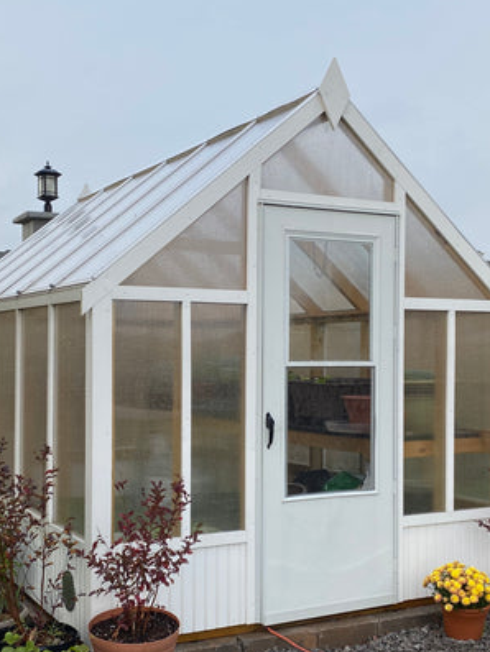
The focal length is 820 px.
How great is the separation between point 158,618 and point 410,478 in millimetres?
1897

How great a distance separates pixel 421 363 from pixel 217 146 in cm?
198

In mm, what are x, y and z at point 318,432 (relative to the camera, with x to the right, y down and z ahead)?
(441, 648, 4922)

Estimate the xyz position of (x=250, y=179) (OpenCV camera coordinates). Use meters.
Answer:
(0.03, -0.84, 4.74)

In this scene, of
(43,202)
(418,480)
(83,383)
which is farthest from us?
(43,202)

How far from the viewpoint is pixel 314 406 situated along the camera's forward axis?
16.1 ft

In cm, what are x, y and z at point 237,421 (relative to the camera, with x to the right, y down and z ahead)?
(-4, 55, 465)

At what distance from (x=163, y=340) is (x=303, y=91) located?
6.37ft

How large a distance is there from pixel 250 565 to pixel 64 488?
116cm

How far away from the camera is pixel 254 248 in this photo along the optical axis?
472cm

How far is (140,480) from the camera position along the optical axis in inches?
172

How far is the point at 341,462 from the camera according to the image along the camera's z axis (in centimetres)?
501

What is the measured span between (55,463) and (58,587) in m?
0.72

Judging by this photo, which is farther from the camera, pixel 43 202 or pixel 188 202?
pixel 43 202

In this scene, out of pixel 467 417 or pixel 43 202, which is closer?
pixel 467 417

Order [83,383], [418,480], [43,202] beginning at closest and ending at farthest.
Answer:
[83,383], [418,480], [43,202]

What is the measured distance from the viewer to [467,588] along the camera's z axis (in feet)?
16.0

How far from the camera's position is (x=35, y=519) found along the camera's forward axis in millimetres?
4623

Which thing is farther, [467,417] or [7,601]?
[467,417]

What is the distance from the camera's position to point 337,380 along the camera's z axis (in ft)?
16.4

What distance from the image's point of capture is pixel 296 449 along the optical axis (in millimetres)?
4824

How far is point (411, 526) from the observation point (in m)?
5.20

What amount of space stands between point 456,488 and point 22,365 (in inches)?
119
